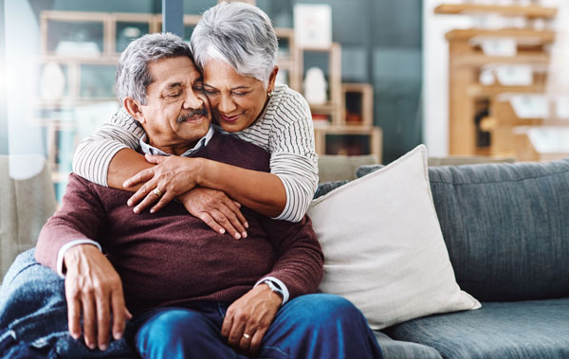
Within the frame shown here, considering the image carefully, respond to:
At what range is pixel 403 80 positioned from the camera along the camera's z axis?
591cm

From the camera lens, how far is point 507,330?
4.50ft

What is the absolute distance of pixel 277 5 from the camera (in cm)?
562

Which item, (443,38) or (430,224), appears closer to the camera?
(430,224)

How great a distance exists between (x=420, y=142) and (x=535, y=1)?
1934 mm

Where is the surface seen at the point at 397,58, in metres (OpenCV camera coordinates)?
(1.22, -1.31, 5.91)

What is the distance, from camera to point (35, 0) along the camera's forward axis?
3.13m

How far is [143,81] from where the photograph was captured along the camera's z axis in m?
1.40

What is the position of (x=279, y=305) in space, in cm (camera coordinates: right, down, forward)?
(-1, 28, 121)

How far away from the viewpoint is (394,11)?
5.88 metres

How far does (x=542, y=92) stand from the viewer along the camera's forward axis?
5.54 meters

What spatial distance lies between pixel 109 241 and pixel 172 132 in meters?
0.32

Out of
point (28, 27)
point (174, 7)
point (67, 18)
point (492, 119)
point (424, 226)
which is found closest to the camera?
point (424, 226)

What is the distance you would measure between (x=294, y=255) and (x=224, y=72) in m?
0.50

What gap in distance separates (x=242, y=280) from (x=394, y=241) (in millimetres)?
477

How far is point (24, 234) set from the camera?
219 cm

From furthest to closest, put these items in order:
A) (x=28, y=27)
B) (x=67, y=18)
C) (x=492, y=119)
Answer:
(x=492, y=119) → (x=67, y=18) → (x=28, y=27)

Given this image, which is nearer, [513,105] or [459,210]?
[459,210]

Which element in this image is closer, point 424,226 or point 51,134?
point 424,226

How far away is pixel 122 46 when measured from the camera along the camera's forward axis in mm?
4676

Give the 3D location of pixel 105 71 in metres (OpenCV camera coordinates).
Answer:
(-1.50, -0.91, 4.59)

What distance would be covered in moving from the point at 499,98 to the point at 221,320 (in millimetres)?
4988

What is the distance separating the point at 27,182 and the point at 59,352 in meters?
1.36
